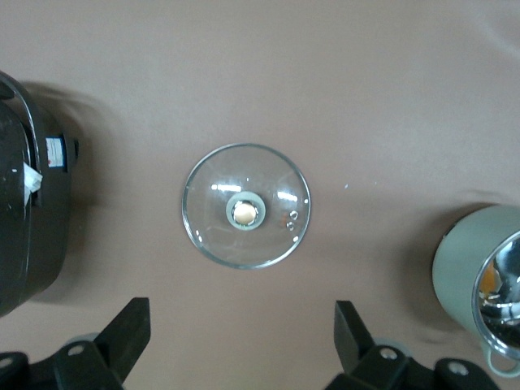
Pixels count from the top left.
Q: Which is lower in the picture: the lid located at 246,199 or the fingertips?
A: the fingertips
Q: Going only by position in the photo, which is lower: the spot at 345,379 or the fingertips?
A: the spot at 345,379
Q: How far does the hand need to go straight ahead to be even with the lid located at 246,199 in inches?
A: ~15.0 inches
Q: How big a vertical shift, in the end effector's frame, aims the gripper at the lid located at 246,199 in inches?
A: 1.1 inches up
